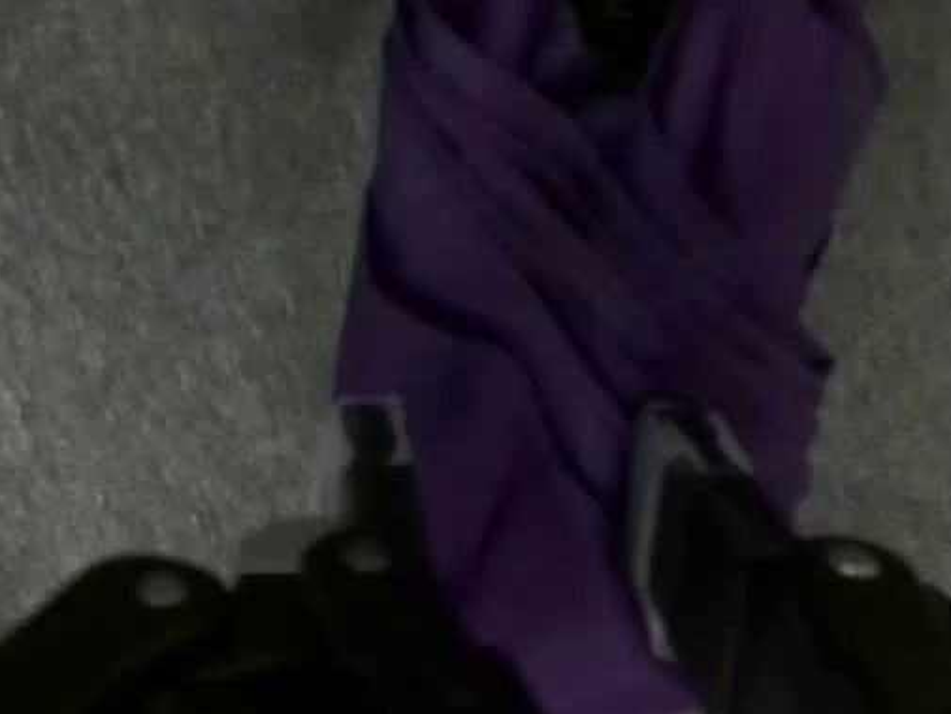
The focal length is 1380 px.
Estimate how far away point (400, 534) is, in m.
0.132
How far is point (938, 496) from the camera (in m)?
0.243
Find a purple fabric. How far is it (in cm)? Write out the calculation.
Position in the image: (592, 215)
Endpoints: (353, 289), (823, 381)
Size in pixels = √((823 − 353)² + (381 − 289)²) = 479 px
True size ≈ 6.4 cm
Depth = focal length × true size / size in pixels = 1380 × 6.4 / 479 = 18.4 cm
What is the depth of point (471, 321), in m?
0.183
